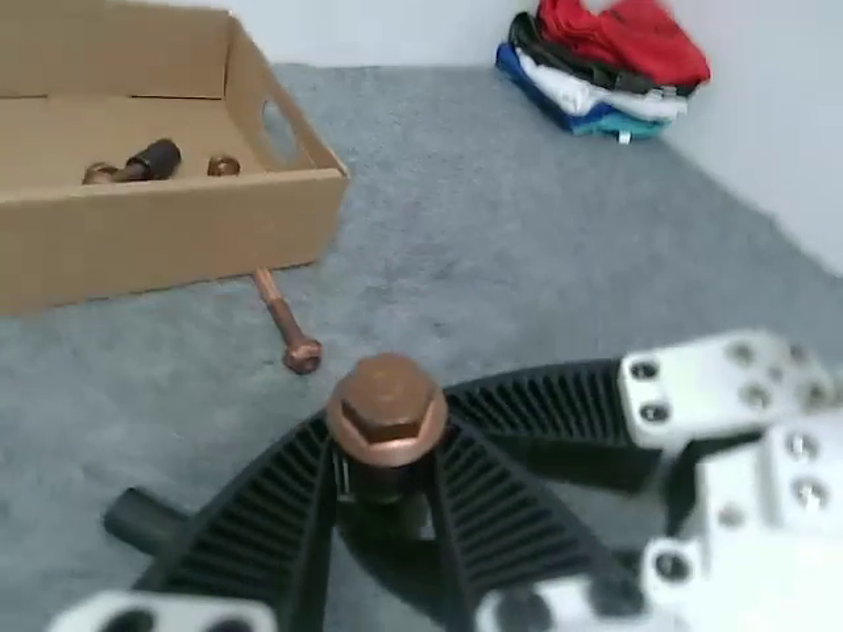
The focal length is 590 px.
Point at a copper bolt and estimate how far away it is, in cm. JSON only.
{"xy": [303, 354], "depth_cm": 30.0}
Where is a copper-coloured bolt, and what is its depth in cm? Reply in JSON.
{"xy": [387, 408], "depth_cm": 10.9}
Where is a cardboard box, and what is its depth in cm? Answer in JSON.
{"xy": [103, 78], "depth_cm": 39.9}
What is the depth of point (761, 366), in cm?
16.0
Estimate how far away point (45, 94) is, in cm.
38.7
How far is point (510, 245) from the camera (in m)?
0.446
